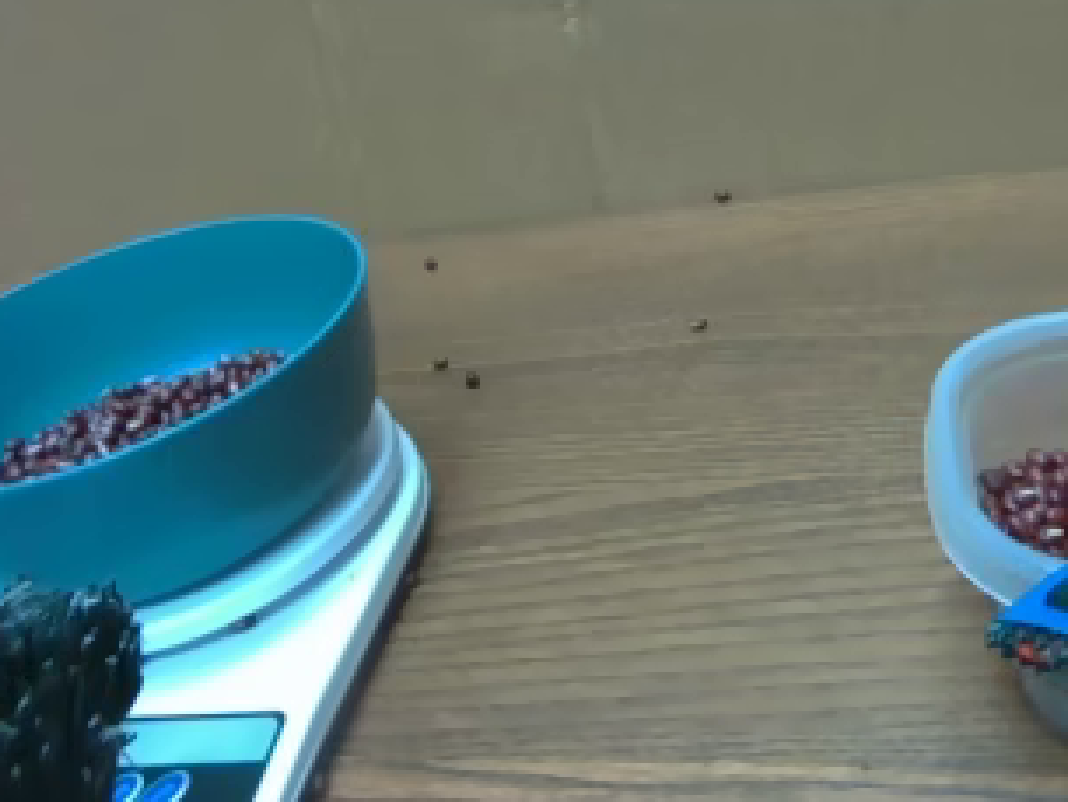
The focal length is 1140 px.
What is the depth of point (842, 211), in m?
0.605
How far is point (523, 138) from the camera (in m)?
0.646
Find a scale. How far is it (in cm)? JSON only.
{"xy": [264, 642], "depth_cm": 34.5}
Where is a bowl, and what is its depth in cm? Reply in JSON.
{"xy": [148, 520], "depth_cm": 31.8}
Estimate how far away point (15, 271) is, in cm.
73.8
